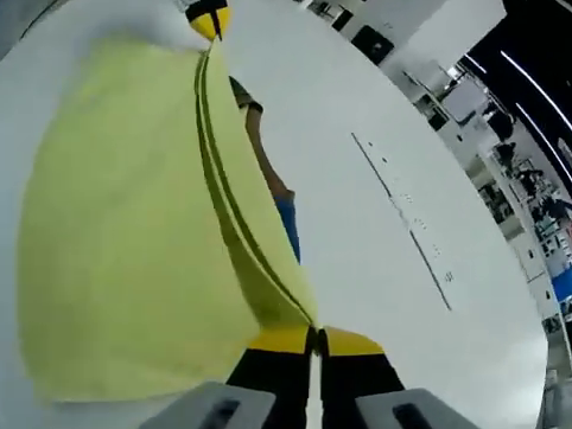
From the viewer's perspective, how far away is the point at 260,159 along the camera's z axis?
0.213 meters

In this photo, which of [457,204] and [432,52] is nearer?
[457,204]

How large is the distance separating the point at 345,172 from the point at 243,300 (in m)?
0.195

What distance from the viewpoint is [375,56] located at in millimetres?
1999

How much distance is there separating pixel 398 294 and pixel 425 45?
2.807 metres

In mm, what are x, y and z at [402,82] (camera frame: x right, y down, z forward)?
(1260, -1470, 2268)

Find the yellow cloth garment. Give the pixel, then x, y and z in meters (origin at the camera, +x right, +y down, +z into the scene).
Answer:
(133, 226), at (-0.090, 0.008, 0.128)

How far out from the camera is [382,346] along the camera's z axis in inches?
6.67

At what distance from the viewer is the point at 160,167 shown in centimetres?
15.7

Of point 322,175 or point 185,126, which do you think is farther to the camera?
point 322,175

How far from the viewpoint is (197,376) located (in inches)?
4.16

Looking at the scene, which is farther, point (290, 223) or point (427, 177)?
point (427, 177)

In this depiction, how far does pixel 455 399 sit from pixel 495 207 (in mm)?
4505

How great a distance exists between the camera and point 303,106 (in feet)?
1.042

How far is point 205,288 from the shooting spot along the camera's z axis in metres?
0.132

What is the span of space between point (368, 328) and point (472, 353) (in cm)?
18.6

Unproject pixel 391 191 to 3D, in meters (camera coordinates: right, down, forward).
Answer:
(0.137, -0.030, 0.307)

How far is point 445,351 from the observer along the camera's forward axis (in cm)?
19.3
